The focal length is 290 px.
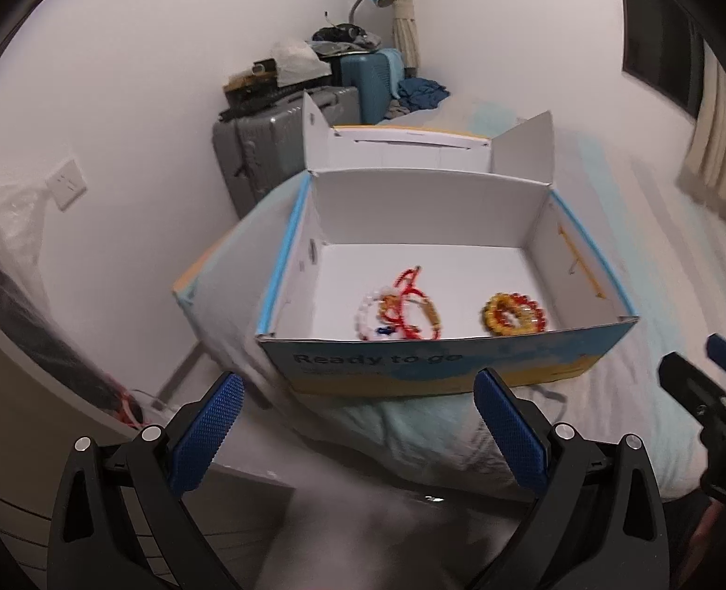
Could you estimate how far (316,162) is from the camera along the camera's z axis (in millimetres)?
372

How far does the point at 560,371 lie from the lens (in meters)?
0.245

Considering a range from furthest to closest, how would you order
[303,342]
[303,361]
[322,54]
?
[322,54] > [303,361] > [303,342]

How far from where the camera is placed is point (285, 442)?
2.390 ft

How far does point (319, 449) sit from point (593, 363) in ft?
2.316

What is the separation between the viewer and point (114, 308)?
56.3 centimetres

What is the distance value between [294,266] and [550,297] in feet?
1.101

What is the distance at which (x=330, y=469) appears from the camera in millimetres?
676

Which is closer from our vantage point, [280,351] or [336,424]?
[280,351]

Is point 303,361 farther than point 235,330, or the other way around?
point 235,330

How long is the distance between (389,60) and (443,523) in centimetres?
155.0

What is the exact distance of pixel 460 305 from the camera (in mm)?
337

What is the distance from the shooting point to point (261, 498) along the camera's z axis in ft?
1.562

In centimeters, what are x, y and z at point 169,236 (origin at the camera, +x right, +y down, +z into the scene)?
(-55.5, -16.8, 67.7)

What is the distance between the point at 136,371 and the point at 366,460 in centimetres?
74.8

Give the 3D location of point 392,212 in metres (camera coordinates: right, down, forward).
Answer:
(0.039, -0.109, 0.370)

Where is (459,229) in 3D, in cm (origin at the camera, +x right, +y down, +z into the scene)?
(13.7, -9.3, 38.7)

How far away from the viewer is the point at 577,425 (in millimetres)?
230

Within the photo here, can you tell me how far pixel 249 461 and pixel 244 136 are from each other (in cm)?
89.2

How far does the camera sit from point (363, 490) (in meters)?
0.635

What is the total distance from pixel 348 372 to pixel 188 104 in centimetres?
82.0

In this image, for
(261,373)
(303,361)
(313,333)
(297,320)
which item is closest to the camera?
(303,361)
